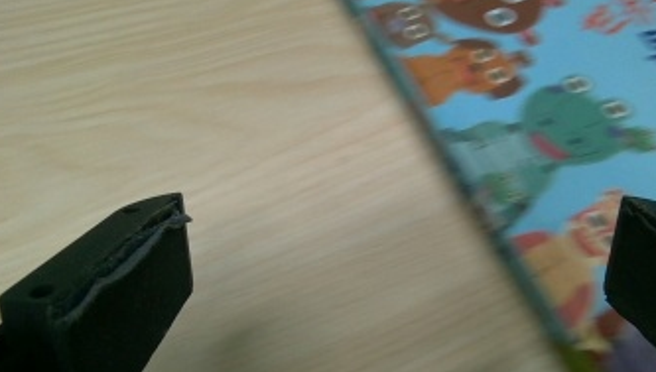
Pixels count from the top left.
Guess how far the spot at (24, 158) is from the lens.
0.138 metres
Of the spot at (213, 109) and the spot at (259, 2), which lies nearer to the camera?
the spot at (213, 109)
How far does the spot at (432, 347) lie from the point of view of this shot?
0.108 metres
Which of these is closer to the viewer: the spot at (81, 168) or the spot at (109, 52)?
the spot at (81, 168)
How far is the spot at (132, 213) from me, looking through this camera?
0.077 metres
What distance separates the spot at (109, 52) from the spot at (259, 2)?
0.058 metres
